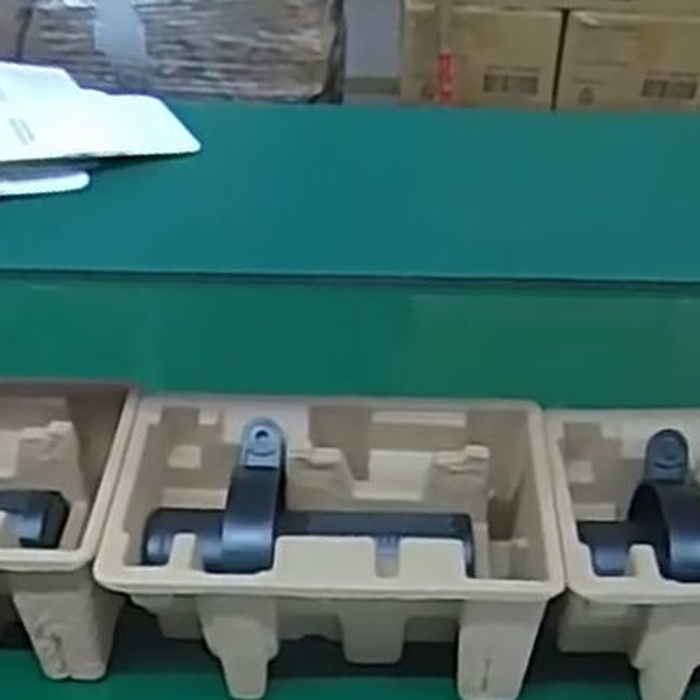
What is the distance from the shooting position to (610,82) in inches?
74.32

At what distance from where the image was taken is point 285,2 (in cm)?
192.4

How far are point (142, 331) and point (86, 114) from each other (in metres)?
0.23

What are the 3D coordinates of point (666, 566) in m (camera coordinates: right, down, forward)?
(0.161, 0.110, 0.545)

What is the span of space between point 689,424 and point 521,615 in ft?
0.50

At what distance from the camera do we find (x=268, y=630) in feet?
1.80

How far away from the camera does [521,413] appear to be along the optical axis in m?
0.62

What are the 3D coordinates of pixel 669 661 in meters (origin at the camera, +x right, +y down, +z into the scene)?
(0.167, 0.163, 0.555)

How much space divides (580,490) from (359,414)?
138 mm

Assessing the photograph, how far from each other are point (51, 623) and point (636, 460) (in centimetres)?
32.9

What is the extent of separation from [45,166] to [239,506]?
60.0cm

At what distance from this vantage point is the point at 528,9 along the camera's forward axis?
5.940 feet

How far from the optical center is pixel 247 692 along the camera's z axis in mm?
583

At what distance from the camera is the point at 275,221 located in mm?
1232

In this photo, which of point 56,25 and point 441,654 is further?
point 56,25

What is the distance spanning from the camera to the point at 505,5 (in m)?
1.80

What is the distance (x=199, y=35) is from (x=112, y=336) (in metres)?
0.88

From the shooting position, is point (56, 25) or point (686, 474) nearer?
point (686, 474)

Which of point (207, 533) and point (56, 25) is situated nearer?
point (207, 533)

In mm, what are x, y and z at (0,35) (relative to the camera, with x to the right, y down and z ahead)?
(-583, -523, 1938)

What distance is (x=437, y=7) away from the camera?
180.6 centimetres
